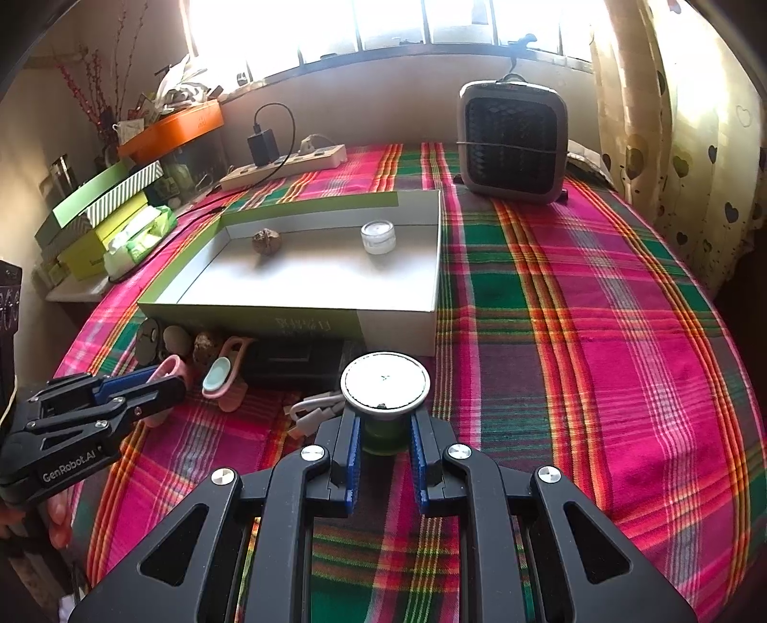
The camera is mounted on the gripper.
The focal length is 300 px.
Is the round silver-white lid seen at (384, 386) wider than 0.055 m across? -> No
To bring the small heater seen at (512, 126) to the pink clip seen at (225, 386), should the robot move it toward the left or the right side of the image? -> Left
Would getting the power strip to the pink clip involve moving it closer to the camera or farther from the camera? -> Closer
Against the round silver-white lid as a reference, what is the depth of the power strip relative to the camera? Answer farther or closer. -> Farther
